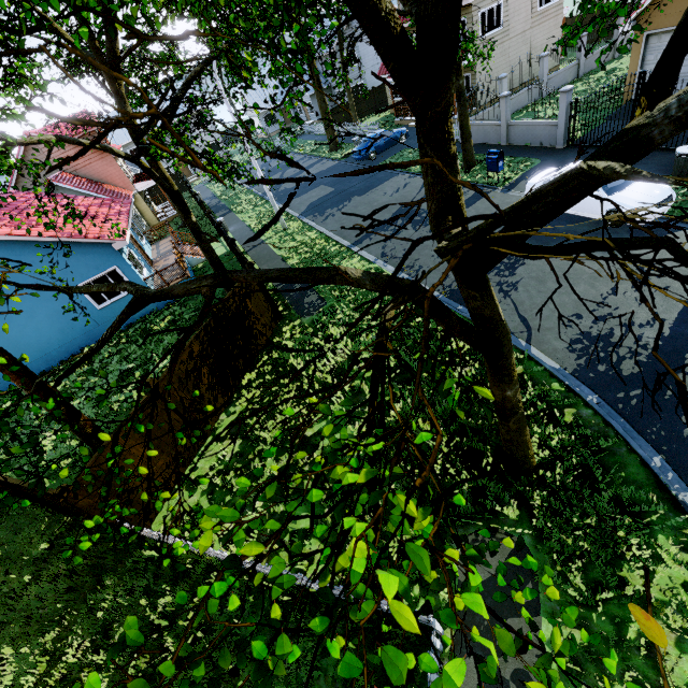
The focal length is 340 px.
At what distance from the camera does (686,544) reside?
5.44 m

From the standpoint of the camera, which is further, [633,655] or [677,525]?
[677,525]

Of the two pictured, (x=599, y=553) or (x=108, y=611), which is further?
(x=108, y=611)

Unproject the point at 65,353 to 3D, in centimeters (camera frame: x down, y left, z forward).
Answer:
(46, 1391, 1716)

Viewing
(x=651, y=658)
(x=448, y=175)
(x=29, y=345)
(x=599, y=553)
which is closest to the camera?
(x=448, y=175)

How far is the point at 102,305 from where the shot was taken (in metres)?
16.9

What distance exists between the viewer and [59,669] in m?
6.55

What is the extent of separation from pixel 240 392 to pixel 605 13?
11357 millimetres

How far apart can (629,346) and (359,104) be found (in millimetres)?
39356

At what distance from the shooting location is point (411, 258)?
46.5 feet

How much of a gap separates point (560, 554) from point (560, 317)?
568cm

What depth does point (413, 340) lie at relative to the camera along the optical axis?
10.7m

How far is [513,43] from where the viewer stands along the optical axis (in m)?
23.7

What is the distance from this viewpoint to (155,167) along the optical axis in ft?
41.4

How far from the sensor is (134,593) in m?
7.38

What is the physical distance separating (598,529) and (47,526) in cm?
1322

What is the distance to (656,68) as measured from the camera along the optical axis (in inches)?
93.7

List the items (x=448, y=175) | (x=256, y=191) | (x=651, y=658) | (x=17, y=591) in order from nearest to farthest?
1. (x=448, y=175)
2. (x=651, y=658)
3. (x=17, y=591)
4. (x=256, y=191)

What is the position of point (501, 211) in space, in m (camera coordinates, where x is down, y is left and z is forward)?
(-0.79, -0.94, 2.05)

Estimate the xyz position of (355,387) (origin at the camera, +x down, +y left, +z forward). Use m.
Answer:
(1.23, -0.32, 9.70)

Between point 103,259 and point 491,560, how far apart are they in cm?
1867

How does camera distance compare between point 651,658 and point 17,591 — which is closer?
point 651,658

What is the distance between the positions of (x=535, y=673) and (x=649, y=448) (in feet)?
20.8
